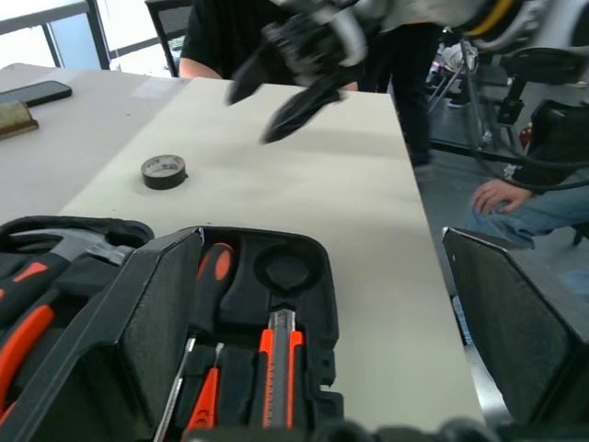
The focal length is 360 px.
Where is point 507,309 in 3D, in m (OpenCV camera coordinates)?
(0.043, 0.018, 0.074)

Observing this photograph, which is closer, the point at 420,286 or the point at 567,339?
the point at 567,339

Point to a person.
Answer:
(515, 203)

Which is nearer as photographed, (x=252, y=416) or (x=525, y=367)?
(x=525, y=367)

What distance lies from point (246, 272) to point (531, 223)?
37.59 inches

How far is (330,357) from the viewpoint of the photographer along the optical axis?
0.744 ft

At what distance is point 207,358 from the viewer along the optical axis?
22.9 centimetres

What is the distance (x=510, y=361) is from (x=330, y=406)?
15.7cm

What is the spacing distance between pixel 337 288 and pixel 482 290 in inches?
9.07

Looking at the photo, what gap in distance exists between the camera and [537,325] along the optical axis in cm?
6.5

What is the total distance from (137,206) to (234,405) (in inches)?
10.14

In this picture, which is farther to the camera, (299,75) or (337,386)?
(299,75)

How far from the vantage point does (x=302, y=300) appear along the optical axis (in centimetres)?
27.0

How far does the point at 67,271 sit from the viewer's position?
10.89 inches

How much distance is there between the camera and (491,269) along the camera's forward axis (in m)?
0.08

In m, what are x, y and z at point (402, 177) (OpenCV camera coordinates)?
(0.138, -0.058, 0.467)

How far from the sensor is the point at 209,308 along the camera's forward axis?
10.14 inches

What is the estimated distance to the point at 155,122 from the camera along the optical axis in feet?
1.83

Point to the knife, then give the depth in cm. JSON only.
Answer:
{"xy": [279, 365], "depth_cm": 22.7}
